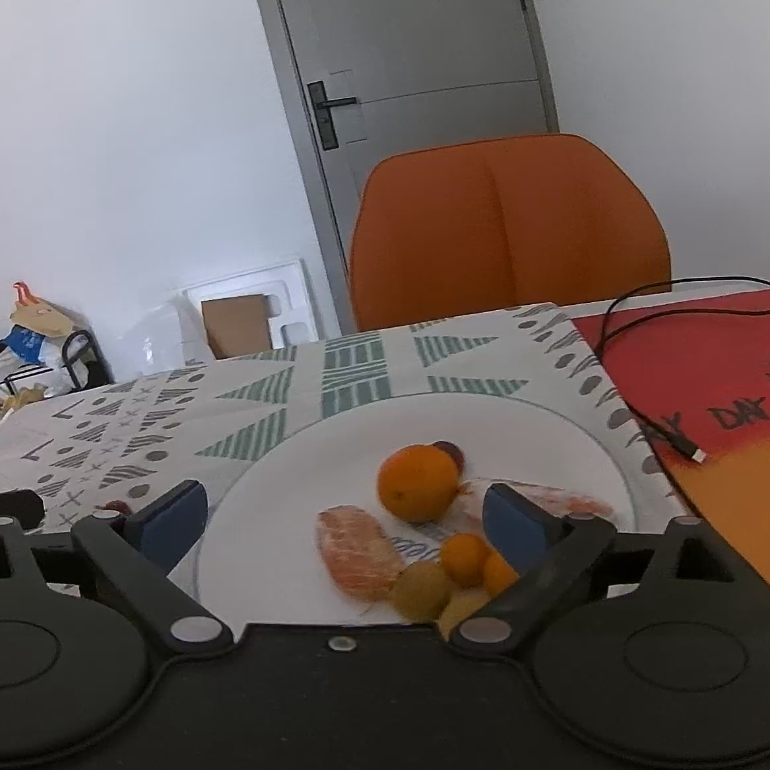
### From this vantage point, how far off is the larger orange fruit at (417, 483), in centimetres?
Estimated at 24 centimetres.

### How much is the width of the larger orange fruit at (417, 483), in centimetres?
My estimate is 4 centimetres.

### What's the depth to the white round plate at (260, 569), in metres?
Close to 0.23 metres.

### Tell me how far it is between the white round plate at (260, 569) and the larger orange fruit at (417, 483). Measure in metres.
roughly 0.09 metres

